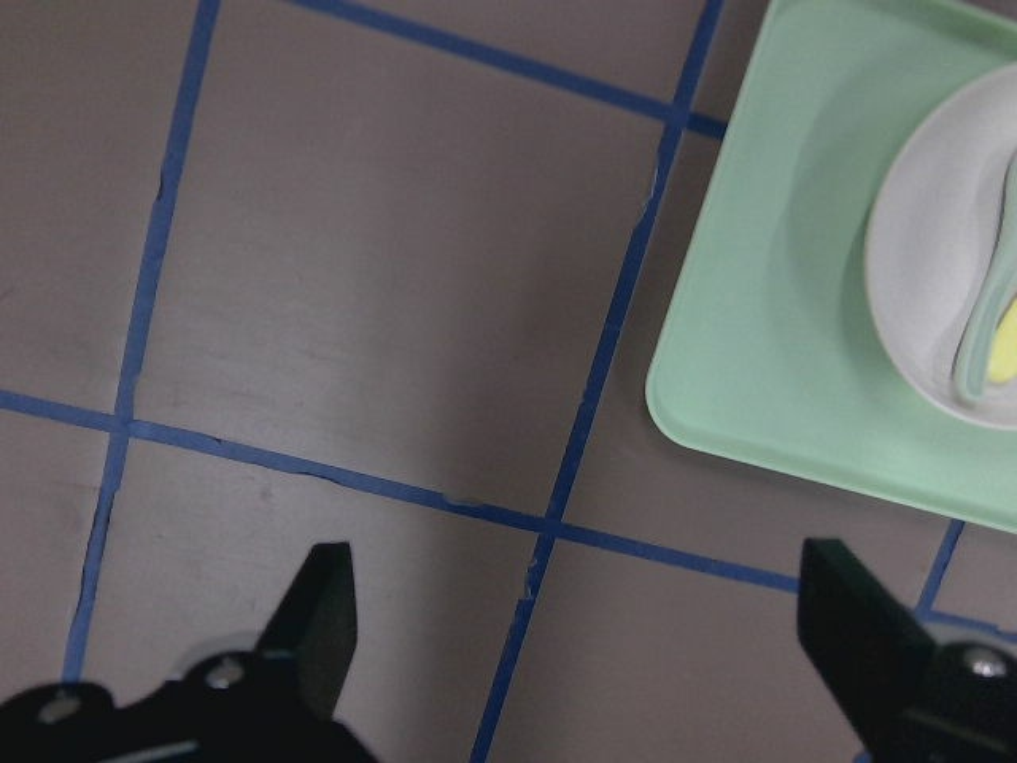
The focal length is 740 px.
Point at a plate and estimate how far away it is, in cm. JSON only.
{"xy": [933, 221], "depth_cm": 40.2}
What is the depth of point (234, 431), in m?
0.400
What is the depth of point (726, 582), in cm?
44.0
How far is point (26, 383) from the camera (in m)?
0.386
